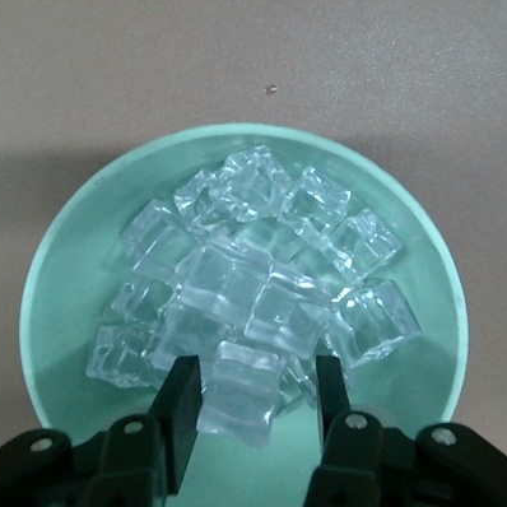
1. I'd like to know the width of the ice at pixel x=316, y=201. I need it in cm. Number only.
2.0
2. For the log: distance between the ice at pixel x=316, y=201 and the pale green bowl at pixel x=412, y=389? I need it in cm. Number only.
6.9
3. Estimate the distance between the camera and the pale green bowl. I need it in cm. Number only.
16.1
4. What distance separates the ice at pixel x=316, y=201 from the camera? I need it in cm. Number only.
16.2
